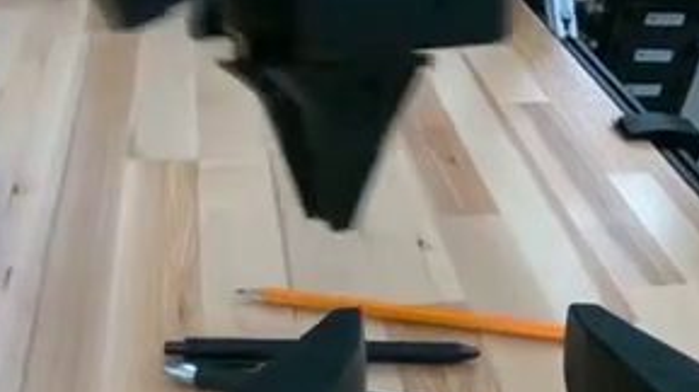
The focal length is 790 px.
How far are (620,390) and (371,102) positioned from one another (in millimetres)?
227

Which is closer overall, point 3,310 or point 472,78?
point 3,310

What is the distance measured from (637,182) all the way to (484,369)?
214 millimetres

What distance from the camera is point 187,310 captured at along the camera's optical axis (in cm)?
38.8

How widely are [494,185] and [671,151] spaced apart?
0.150 m

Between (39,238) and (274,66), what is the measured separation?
0.204 meters

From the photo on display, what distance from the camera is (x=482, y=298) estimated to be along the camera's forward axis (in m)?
0.409

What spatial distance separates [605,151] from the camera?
0.544m

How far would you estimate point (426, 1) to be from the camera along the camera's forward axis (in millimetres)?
237

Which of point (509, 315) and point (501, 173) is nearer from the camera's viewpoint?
point (509, 315)

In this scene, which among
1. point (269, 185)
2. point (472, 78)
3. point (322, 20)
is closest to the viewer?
point (322, 20)

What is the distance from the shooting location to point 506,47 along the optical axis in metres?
0.678

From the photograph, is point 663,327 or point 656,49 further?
point 656,49

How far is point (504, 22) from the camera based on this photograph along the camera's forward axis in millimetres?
250

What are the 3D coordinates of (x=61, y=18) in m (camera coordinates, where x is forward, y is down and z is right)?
(0.657, -0.145, -0.233)

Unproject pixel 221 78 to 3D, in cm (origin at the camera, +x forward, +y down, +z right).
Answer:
(59.0, -8.7, -9.4)

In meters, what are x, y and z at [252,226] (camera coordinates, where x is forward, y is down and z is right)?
(0.447, 0.017, -0.054)

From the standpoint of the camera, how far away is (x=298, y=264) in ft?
1.384

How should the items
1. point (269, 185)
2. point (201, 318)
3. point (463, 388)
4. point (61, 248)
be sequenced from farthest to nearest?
point (269, 185) > point (61, 248) > point (201, 318) > point (463, 388)

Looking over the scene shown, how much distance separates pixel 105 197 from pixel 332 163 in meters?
0.204

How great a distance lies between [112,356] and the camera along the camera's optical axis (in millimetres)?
360

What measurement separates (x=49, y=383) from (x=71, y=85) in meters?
0.280

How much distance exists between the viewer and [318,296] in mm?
396
